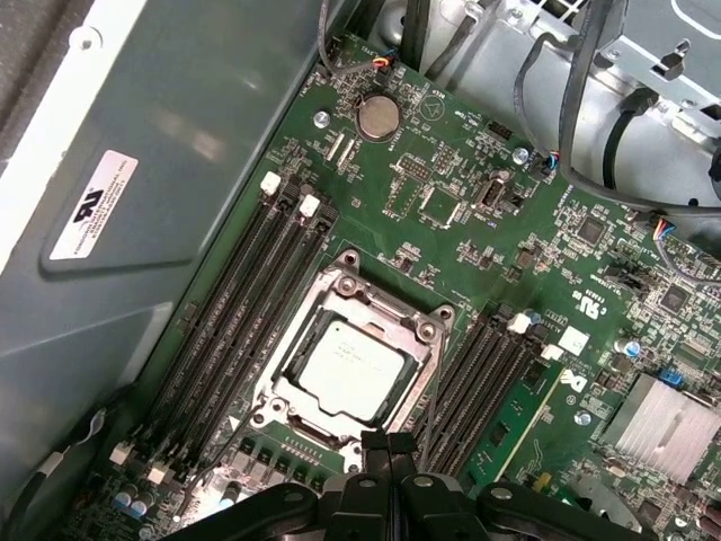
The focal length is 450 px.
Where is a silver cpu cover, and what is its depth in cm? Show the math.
Pixel: (352, 365)
Endpoints: (310, 436), (391, 295)
Apparent size = sqrt((391 - 310)^2 + (436 - 295)^2) = 163 px
True size: about 8.2 cm
Distance = focal length * true size / apparent size = 450 * 8.2 / 163 = 22.6 cm
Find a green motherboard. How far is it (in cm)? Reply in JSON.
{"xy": [454, 219], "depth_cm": 22.5}
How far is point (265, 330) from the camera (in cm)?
22.3
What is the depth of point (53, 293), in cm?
11.5
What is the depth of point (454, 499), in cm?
9.7
